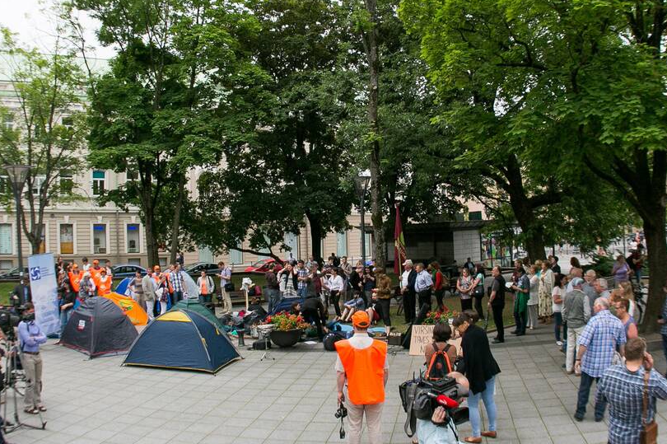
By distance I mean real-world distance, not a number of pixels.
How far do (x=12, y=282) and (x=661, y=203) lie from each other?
34.1 m

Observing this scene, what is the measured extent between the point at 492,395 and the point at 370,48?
589 inches

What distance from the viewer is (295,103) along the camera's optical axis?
85.7 ft

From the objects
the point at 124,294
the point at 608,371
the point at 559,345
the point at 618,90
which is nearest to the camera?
the point at 608,371

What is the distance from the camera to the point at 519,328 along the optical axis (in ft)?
46.2

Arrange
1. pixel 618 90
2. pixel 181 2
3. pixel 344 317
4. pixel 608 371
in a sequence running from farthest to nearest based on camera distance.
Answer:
pixel 181 2 > pixel 344 317 > pixel 618 90 > pixel 608 371

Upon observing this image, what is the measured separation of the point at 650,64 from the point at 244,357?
10490 millimetres

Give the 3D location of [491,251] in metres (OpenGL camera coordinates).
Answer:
(9.01, -1.68, -31.61)

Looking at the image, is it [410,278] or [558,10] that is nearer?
[558,10]

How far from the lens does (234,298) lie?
924 inches

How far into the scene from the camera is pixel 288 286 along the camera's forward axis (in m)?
18.0

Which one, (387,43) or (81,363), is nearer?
(81,363)

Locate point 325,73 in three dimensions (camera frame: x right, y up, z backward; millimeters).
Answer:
(-351, 6558, -23941)

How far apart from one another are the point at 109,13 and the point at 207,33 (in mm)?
5682

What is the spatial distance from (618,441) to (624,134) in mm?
6455

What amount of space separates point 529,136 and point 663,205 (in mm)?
4147

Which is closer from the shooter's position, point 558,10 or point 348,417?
point 348,417

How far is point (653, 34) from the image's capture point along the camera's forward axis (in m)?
12.1

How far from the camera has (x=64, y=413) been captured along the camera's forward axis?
9.37 meters

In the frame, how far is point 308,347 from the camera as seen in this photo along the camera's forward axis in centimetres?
1396

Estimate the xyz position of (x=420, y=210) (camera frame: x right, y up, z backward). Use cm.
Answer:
(428, 58, -2712)

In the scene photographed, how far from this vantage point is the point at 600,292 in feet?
34.1

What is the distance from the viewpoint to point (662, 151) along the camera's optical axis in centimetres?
1222
